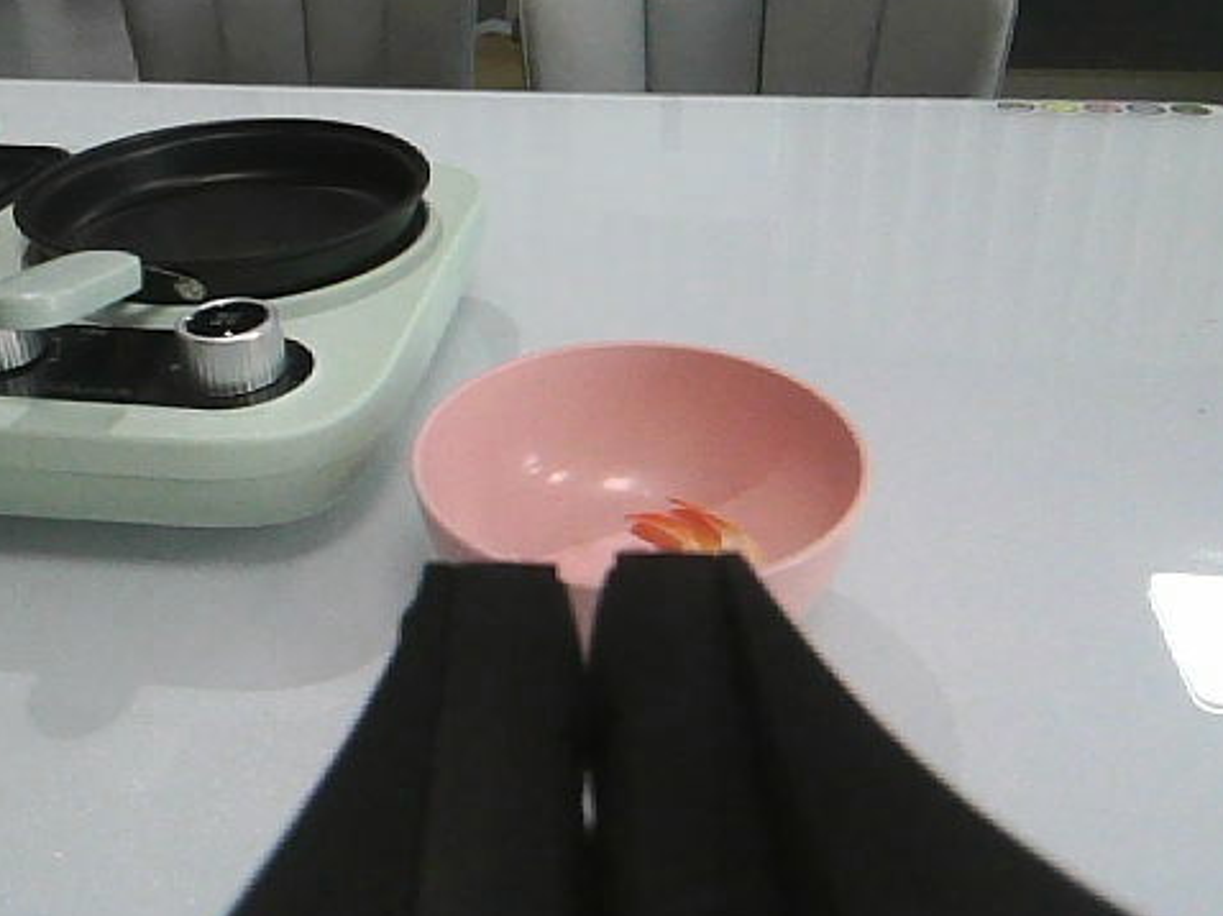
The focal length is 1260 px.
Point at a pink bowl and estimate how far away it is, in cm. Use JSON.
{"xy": [566, 441], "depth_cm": 42.0}
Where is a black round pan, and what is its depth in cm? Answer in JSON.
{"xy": [246, 208], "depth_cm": 55.5}
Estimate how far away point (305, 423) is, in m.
0.38
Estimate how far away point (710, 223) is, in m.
0.68
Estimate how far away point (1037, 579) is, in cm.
40.3
